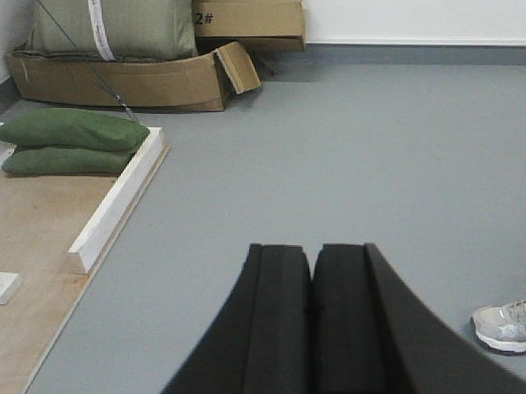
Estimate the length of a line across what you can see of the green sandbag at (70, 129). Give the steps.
Real size ≈ 12.7 cm
Edge pixels: (70, 146), (72, 109)
Size in pixels = √((72 − 70)² + (146 − 109)²) = 37 px
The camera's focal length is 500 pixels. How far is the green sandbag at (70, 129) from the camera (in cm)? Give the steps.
Depth = focal length × real size ÷ size in pixels = 500 × 12.7 ÷ 37 = 171.6 cm
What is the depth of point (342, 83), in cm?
236.6
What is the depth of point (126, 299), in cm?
126.9
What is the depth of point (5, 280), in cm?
126.8
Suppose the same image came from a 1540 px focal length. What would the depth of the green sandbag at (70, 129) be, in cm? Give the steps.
Depth = focal length × real size ÷ size in pixels = 1540 × 12.7 ÷ 37 = 528.6 cm
